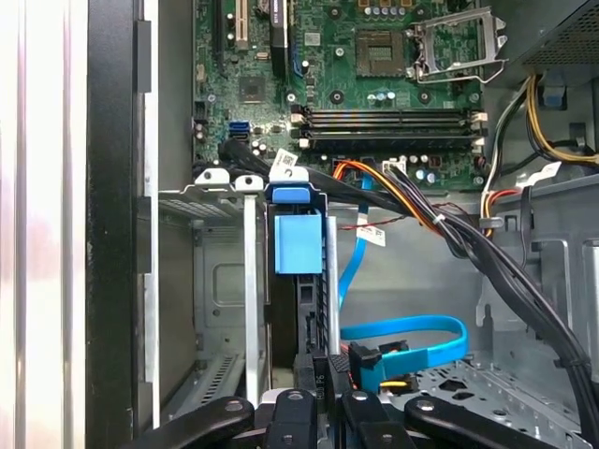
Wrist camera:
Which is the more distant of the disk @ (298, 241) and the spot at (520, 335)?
The spot at (520, 335)
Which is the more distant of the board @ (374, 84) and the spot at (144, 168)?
The board @ (374, 84)
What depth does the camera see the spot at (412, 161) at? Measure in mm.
300 mm
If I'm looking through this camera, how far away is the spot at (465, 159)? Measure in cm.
31.3 cm
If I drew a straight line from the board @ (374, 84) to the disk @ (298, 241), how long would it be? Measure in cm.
20.8 cm
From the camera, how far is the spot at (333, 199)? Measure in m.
0.255 m
